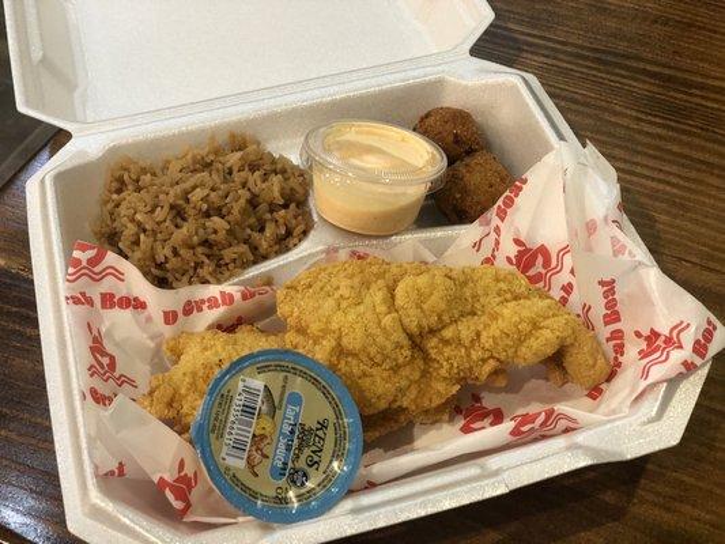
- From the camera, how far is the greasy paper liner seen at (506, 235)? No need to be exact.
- The camera is 43 cm from the greasy paper liner seen at (506, 235).
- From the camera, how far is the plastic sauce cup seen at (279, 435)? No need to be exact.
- The camera is 36 cm from the plastic sauce cup seen at (279, 435).
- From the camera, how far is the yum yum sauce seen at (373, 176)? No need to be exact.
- The camera is 44 cm from the yum yum sauce seen at (373, 176).
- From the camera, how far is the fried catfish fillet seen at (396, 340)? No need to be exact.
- The camera is 37 cm from the fried catfish fillet seen at (396, 340).
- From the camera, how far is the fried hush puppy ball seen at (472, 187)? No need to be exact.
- The camera is 46 cm from the fried hush puppy ball seen at (472, 187).
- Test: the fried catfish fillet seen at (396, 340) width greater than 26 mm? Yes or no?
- Yes.
